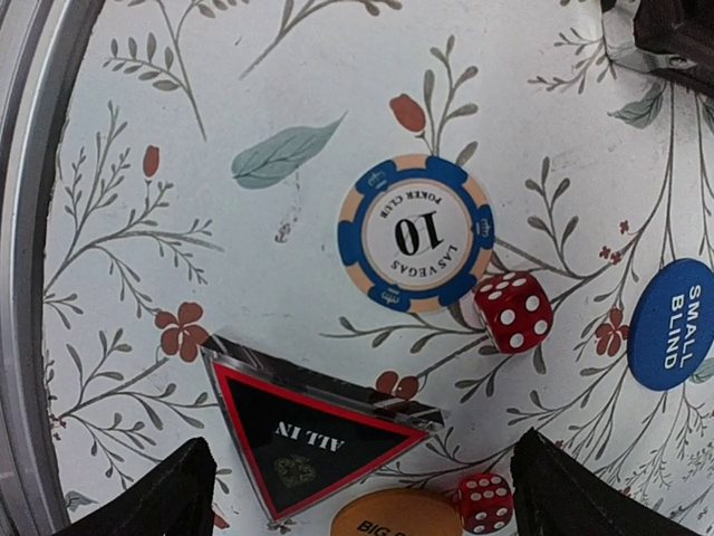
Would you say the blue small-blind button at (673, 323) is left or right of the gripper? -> right
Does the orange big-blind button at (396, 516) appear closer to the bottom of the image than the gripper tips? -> yes
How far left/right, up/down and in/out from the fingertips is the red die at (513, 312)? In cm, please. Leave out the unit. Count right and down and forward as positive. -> (3.5, -4.2, 0.8)
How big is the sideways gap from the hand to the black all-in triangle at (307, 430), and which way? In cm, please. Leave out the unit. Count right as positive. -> -1.5
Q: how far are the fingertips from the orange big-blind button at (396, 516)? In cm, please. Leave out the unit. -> 3.9
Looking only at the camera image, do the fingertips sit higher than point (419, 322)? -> no
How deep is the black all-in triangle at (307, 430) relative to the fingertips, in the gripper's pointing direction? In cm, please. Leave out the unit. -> 0.5
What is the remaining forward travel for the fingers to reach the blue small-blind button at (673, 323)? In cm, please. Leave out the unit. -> 1.7
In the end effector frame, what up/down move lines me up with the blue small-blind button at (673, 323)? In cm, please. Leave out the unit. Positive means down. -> -2.8
